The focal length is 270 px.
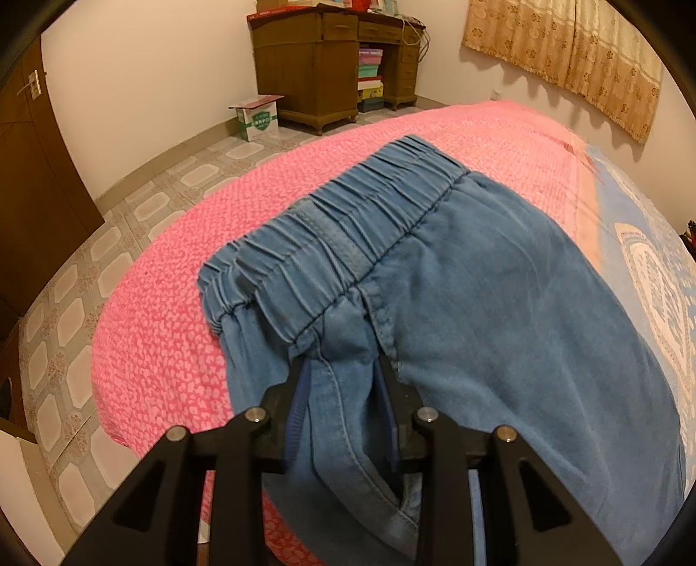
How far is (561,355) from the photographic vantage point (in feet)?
0.34

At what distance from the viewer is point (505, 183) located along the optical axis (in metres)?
0.20

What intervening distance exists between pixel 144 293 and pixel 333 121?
65.68 inches

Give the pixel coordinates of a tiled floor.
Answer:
(86, 282)

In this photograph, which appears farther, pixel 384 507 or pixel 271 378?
pixel 271 378

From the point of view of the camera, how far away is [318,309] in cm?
11.1

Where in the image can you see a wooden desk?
(330, 65)

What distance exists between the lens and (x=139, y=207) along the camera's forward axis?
0.97 meters

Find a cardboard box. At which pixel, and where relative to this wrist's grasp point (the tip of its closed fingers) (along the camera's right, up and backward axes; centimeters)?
[255, 117], offset (-48.0, 104.6, -106.7)

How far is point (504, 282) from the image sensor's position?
108 millimetres

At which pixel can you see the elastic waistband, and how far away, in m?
[348,217], 0.127 m

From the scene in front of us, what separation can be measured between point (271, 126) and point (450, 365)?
1642 millimetres

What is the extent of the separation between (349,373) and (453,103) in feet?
7.78

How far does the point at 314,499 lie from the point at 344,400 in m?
0.04

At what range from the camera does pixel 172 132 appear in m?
1.07

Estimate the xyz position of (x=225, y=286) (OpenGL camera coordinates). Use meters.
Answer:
(-0.058, 0.005, -0.125)

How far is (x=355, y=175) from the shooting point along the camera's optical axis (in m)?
0.14

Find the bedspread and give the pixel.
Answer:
[165, 331]

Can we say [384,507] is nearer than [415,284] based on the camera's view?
Yes

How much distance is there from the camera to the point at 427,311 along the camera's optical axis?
0.350 feet

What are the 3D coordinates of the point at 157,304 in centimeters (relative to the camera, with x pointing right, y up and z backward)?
(-13.1, -0.6, -15.7)
